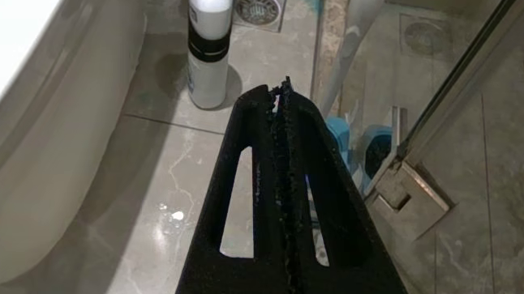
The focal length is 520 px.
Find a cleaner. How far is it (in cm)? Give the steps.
Position in the image: (210, 0)
Opposite edges: (188, 31), (230, 32)
Apparent size = √((230 − 188)² + (32 − 31)²) = 42 px
Actual size ≈ 5.5 cm
Depth = focal length × actual size / apparent size = 520 × 5.5 / 42 = 68.1 cm
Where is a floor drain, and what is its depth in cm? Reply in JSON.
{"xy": [257, 4], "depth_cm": 95.3}
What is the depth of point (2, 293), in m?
0.683
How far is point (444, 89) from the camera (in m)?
0.375
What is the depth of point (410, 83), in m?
0.472
